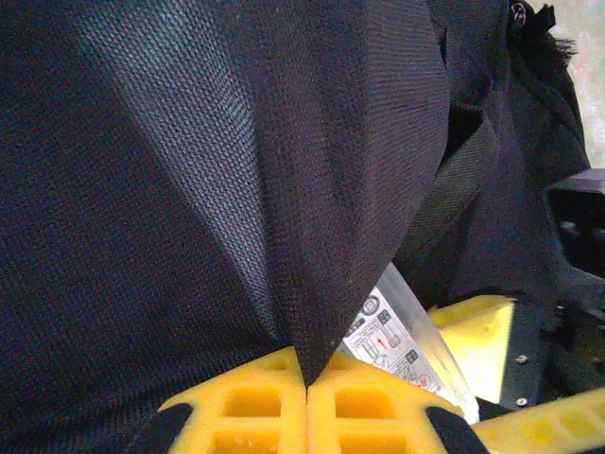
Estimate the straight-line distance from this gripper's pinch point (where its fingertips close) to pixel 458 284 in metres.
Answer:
0.149

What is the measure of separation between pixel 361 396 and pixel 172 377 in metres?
0.048

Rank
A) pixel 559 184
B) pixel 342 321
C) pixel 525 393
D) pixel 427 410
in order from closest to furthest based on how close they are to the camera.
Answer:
pixel 427 410, pixel 342 321, pixel 559 184, pixel 525 393

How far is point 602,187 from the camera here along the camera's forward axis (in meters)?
0.142

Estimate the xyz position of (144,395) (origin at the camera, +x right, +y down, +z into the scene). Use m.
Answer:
(-0.038, 0.041, 0.089)

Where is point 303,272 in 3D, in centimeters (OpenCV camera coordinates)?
(0.0, 1.0, 7.8)

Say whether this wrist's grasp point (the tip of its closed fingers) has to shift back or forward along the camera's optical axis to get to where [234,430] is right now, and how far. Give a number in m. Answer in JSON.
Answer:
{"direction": "back", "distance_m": 0.037}

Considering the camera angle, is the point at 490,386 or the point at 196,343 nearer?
the point at 196,343

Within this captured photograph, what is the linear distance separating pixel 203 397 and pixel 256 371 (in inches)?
0.51

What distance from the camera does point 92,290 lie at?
8.1cm

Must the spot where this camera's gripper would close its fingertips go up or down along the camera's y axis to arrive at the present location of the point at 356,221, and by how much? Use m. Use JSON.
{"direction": "up", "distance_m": 0.031}

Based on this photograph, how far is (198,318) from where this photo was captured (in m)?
0.091

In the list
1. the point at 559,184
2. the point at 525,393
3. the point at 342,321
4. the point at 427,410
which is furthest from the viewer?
the point at 525,393

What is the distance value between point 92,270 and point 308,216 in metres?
0.049

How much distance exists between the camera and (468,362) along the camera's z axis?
189 millimetres

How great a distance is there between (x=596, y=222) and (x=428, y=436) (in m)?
0.140

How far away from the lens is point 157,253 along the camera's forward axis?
0.273ft

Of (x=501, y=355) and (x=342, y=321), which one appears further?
(x=501, y=355)

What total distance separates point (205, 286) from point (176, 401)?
0.092 feet

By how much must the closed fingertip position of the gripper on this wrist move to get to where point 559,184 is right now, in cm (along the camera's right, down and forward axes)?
(11.4, -4.9, 7.0)

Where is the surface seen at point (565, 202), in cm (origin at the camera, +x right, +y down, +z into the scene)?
(11.6, -1.0, 16.2)

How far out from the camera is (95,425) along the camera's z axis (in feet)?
0.278

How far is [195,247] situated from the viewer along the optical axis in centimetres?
8.4

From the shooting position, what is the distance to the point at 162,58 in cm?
7.3

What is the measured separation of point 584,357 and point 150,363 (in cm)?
17.8

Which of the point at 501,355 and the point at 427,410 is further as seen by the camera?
the point at 501,355

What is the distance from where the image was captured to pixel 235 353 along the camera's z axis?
0.311 feet
